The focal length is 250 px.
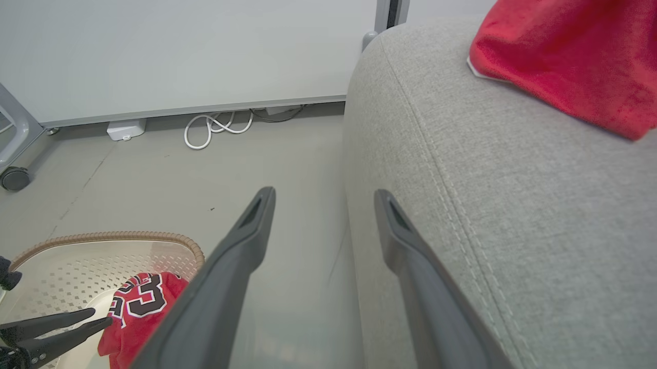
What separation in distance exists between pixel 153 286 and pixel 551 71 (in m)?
0.465

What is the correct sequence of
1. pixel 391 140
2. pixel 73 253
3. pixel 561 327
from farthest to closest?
pixel 73 253
pixel 391 140
pixel 561 327

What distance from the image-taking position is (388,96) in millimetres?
243

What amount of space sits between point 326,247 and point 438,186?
356mm

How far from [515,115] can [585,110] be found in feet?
0.123

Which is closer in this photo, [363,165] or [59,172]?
[363,165]

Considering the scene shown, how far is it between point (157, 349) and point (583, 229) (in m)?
0.167

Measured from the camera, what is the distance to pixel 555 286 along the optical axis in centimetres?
10.2

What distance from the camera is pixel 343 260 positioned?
467 millimetres

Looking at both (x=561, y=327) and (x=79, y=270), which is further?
(x=79, y=270)

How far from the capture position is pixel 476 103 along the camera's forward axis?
180 millimetres

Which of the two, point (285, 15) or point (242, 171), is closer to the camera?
point (285, 15)

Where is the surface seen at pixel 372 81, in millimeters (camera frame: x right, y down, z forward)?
(53, -114, 280)

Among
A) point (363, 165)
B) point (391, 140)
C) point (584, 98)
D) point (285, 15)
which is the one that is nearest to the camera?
point (584, 98)

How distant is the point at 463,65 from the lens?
21.4 cm

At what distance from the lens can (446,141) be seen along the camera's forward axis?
17.0 centimetres

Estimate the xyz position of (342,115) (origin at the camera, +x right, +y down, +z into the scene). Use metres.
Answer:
(0.049, -0.206, 0.762)

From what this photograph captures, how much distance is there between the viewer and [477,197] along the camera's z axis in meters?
0.139

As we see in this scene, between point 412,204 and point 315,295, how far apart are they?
32.4 centimetres

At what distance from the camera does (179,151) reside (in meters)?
0.671

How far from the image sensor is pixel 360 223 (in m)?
0.278

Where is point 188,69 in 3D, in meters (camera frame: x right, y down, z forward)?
(-0.331, -0.275, 0.595)

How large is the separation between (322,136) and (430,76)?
49.1 centimetres
